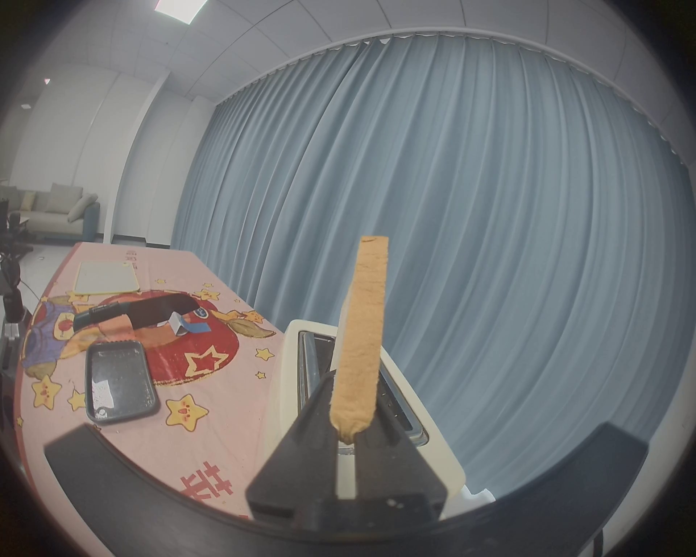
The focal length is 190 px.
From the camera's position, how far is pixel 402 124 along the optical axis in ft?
2.71

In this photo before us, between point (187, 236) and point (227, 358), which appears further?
point (187, 236)

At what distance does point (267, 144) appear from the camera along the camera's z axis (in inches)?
52.88

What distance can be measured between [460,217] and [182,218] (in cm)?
366.4

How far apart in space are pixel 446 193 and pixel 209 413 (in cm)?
106.1

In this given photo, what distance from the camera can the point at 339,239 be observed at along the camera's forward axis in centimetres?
98.5

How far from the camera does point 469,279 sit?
73.4cm

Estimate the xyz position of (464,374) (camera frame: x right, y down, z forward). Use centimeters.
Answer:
(53.3, 43.8, 71.5)

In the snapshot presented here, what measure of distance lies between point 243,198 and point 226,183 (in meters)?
0.49

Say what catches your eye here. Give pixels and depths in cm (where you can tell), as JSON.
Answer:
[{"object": "bread", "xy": [362, 337]}, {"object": "toaster", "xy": [307, 366], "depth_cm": 16.3}]

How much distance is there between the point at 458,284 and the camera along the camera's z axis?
0.74m

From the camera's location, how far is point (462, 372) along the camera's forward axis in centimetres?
72.0

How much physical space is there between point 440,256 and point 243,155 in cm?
195.6

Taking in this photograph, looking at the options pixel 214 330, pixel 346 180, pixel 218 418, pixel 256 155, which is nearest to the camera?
pixel 218 418

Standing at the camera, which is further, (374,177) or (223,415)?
(374,177)

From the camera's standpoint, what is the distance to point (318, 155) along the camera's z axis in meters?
1.07

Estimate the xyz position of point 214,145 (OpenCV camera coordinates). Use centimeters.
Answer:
(-187.0, -185.8, 196.1)

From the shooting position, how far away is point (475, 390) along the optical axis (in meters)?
0.69
